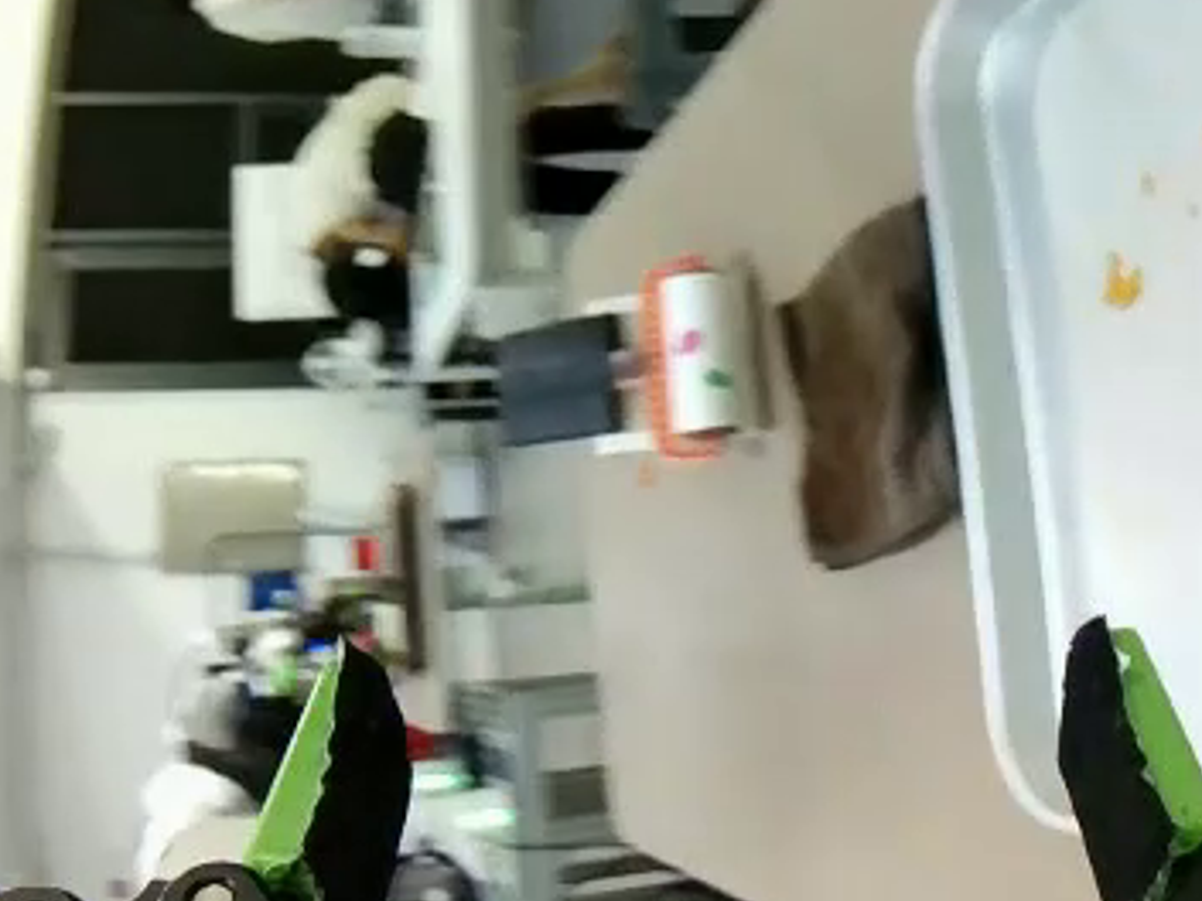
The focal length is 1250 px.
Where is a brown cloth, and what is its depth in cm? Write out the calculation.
Position in the image: (879, 476)
Endpoints: (848, 241), (887, 549)
Size in pixels = √((887 - 848)² + (549 - 241)²) = 310 px
Actual size ≈ 16.2 cm
Depth = focal length · actual size / size in pixels = 1250 · 16.2 / 310 = 65.3 cm
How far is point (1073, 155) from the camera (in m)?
0.487
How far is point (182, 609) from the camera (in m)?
5.378
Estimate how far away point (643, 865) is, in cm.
243.8
